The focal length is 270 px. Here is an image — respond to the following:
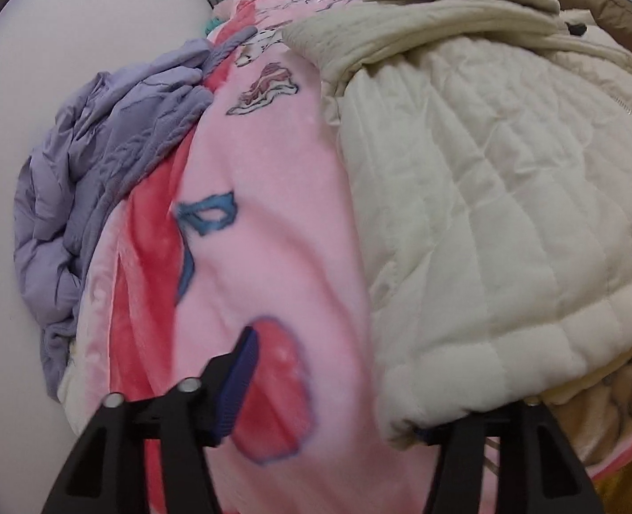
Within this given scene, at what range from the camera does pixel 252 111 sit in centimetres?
26.9

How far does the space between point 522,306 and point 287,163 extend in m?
0.190

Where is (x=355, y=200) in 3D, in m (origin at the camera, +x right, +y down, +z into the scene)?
(0.021, -0.030, 0.144)

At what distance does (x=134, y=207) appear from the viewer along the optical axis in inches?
10.45

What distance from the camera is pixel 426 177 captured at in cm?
12.8

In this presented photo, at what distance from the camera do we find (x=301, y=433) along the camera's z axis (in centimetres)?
12.0

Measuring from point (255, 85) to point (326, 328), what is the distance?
1.062ft

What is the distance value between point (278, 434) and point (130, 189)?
325 mm

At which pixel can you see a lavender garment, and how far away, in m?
(104, 180), 0.274 m

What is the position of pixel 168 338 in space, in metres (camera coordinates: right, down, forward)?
(-0.111, 0.060, 0.179)

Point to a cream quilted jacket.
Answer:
[496,180]

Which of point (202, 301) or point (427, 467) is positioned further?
point (202, 301)

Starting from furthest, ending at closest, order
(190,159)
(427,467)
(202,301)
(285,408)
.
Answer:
(190,159)
(202,301)
(285,408)
(427,467)

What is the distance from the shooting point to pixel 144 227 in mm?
249

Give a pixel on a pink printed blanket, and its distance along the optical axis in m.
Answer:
(261, 243), 0.182 m

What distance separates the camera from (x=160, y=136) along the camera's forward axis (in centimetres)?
28.1

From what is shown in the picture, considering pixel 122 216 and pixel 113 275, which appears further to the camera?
pixel 122 216

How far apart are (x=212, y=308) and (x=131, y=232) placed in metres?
0.162

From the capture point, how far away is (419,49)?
170 millimetres

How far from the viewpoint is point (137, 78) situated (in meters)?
0.319
